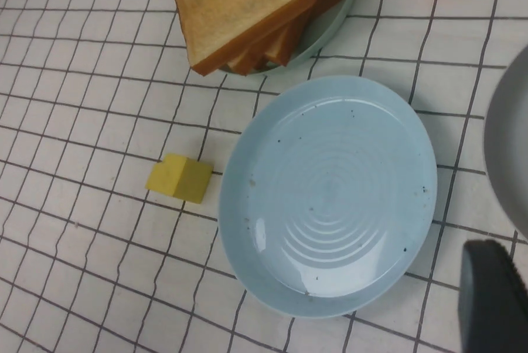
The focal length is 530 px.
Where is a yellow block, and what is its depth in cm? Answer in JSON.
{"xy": [179, 177], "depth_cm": 45.9}
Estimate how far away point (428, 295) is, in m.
0.36
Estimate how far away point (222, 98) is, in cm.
51.2
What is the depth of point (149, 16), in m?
0.61
